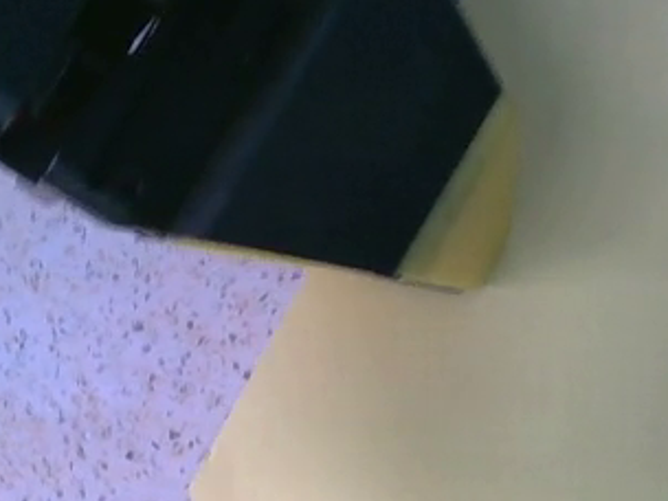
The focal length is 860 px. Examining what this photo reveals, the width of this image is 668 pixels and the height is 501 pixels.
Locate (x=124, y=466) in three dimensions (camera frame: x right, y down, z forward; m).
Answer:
(-0.064, 0.065, 0.251)

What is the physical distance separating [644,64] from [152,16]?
0.415 feet

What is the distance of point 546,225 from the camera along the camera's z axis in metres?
0.208

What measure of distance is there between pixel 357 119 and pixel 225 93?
0.067 feet

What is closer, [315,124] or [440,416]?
[315,124]

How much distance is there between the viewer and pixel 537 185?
213 mm

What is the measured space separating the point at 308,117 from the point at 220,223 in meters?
0.021

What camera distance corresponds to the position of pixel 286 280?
24.1cm

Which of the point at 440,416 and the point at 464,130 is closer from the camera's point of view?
the point at 464,130

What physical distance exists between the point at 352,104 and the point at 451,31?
0.82 inches

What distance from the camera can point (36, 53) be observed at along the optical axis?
101mm

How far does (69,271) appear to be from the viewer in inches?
11.26

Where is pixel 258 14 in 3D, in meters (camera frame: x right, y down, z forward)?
(-0.012, -0.035, 0.134)

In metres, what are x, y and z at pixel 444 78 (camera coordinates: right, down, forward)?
(0.017, -0.027, 0.143)

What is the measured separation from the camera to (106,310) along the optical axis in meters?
0.272

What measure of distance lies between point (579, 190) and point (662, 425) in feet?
0.186

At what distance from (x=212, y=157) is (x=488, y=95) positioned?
4.8cm

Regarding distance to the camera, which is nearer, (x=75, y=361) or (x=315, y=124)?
(x=315, y=124)

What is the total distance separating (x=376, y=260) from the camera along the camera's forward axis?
0.470ft

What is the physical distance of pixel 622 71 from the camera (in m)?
0.210

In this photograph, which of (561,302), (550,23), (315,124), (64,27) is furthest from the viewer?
(550,23)

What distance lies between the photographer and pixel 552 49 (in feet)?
0.724

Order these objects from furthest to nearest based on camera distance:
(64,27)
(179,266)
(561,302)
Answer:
(179,266) > (561,302) > (64,27)
